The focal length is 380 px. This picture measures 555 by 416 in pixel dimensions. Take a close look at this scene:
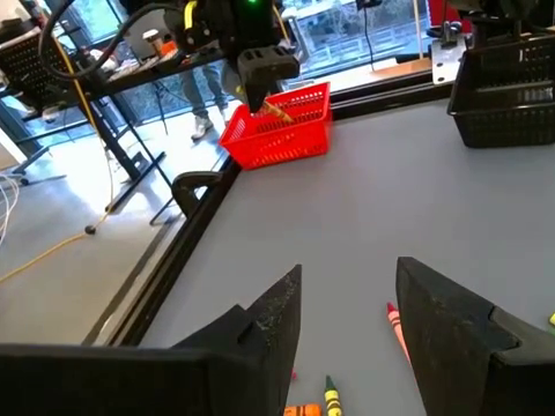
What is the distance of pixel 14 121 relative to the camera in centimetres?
382.0

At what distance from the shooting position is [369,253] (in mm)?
330

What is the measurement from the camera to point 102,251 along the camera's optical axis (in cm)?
228.0

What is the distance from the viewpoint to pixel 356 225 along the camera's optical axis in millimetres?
366

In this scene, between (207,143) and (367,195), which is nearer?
(367,195)

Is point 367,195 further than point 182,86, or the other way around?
point 182,86

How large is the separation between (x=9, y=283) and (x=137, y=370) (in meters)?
2.89

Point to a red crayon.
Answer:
[394, 321]

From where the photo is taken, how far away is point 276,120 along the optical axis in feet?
1.91

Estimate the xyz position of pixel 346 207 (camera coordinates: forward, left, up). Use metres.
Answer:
(0.395, -0.074, 0.001)

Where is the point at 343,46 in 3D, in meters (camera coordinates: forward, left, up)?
(2.917, -0.527, 1.270)

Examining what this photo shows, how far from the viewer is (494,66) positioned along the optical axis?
0.45 m

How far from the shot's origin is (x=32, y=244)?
2727 millimetres

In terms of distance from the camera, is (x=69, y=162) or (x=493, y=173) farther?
(x=69, y=162)

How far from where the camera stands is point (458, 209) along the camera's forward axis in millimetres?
330

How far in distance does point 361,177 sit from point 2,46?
7.310 ft

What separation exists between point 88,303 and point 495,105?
78.65 inches

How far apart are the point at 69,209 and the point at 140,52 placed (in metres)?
1.45
